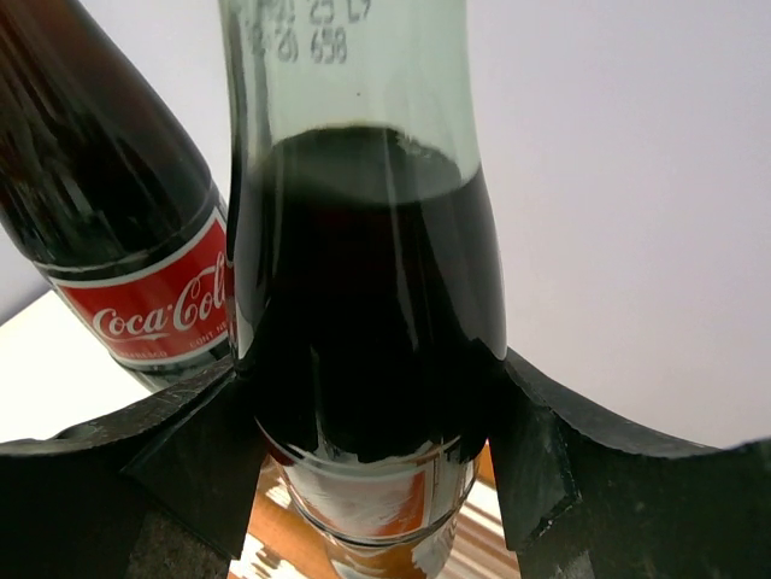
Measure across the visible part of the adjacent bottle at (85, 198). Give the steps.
Real span ≈ 5.8 cm
Edges: (20, 249), (181, 126)
Apparent span = sqrt((181 - 20)^2 + (249 - 126)^2) = 203 px
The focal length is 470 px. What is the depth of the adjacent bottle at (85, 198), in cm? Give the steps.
Depth = focal length * real span / apparent span = 470 * 5.8 / 203 = 13.4 cm
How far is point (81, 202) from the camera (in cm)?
12.5
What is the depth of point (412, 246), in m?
0.076
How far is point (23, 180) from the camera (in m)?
0.121
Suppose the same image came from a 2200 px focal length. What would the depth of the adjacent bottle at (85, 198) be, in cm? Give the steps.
Depth = focal length * real span / apparent span = 2200 * 5.8 / 203 = 62.9 cm
